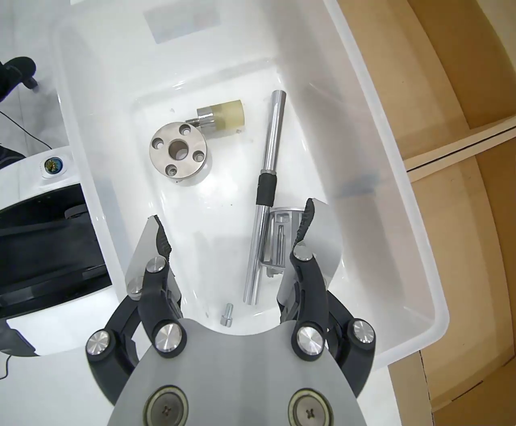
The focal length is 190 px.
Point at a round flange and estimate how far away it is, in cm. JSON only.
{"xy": [178, 151], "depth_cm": 19.5}
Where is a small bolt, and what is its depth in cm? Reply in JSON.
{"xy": [226, 314], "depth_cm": 20.7}
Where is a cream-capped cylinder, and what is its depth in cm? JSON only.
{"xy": [221, 115], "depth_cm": 19.4}
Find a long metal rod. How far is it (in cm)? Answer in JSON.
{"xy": [270, 161], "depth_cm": 20.9}
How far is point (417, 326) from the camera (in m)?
0.127
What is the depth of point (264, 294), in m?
0.211
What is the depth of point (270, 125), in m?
0.212
